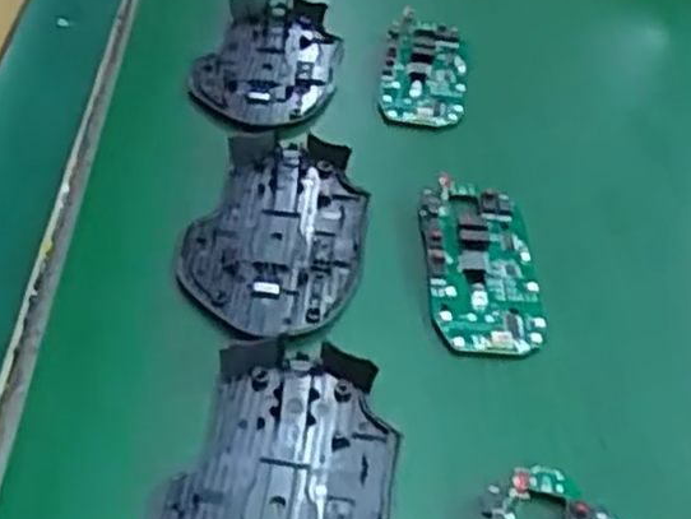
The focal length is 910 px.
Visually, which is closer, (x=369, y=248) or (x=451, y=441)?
(x=451, y=441)

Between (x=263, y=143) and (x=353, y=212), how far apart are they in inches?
2.34

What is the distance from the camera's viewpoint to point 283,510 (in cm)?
31.0

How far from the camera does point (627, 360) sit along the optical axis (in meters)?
0.373

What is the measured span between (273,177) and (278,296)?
7.0 centimetres

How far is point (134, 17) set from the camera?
49.5cm

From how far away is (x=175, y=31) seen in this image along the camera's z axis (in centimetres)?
48.7

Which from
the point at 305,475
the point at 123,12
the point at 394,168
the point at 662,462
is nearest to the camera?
the point at 305,475

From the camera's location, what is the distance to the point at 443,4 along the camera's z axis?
0.557m

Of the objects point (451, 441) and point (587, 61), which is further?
point (587, 61)

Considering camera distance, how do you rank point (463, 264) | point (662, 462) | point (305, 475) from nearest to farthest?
point (305, 475)
point (662, 462)
point (463, 264)

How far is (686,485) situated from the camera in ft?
1.137

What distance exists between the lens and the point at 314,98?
46.6 centimetres

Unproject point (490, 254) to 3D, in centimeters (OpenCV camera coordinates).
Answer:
(6.2, -0.3, 39.4)

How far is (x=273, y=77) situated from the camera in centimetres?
47.4

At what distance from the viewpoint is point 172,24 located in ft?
1.612

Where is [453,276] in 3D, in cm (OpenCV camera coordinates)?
(4.5, 0.6, 38.4)

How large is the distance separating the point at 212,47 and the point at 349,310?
19.0 centimetres

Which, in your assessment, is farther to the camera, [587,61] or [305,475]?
[587,61]

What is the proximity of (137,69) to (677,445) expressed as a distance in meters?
0.306

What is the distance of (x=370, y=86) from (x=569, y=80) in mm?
156

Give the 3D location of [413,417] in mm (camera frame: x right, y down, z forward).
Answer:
(25, 58, 342)

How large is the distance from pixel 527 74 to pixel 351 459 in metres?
0.316
